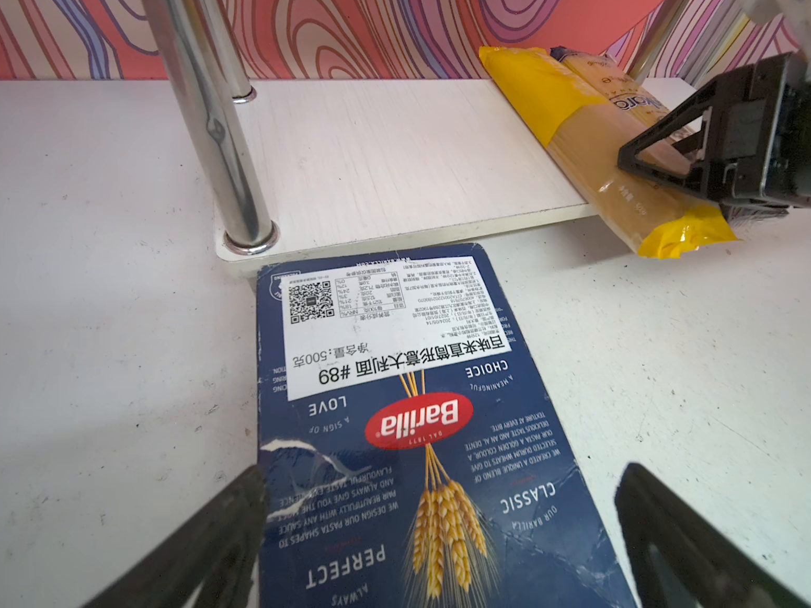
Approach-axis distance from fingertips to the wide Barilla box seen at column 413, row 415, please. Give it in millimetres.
58 mm
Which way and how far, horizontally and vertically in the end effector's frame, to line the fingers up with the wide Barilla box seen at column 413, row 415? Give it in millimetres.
12 mm to the left; 34 mm down
